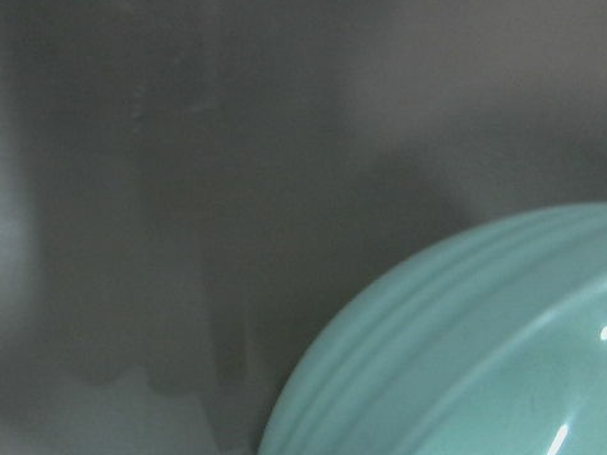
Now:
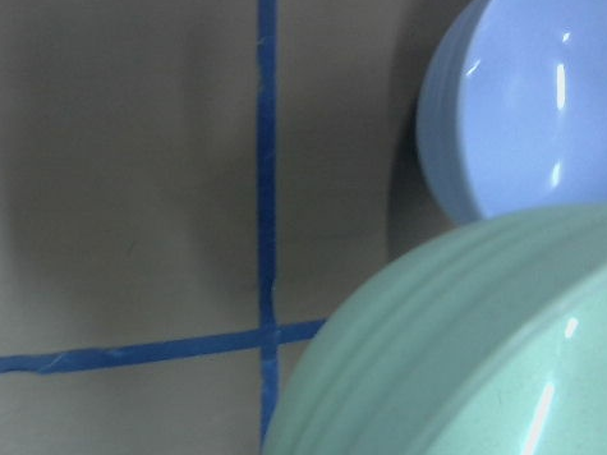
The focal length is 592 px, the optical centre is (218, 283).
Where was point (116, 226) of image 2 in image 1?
out of view
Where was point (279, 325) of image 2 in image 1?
out of view
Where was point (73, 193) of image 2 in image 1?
out of view
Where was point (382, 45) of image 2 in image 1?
out of view
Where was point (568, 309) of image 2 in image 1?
moved
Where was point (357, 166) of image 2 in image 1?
out of view
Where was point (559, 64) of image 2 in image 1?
out of view
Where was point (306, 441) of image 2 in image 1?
moved
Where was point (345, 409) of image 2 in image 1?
moved
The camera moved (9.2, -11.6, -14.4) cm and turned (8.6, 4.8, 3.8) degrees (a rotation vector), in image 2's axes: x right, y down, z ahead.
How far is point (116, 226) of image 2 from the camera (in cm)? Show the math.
Same point in image 1: out of view, so can't triangulate
Depth ≈ 27.9 cm
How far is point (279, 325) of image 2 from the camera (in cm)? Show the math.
Same point in image 1: out of view, so can't triangulate
Depth ≈ 31.2 cm
